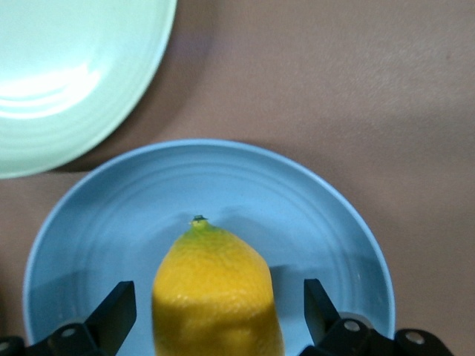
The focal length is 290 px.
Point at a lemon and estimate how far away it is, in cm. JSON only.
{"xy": [216, 289], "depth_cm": 11.9}
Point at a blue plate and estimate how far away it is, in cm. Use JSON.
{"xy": [297, 215], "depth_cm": 15.4}
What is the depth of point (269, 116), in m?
0.15
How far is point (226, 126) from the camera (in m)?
0.15
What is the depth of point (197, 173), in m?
0.15
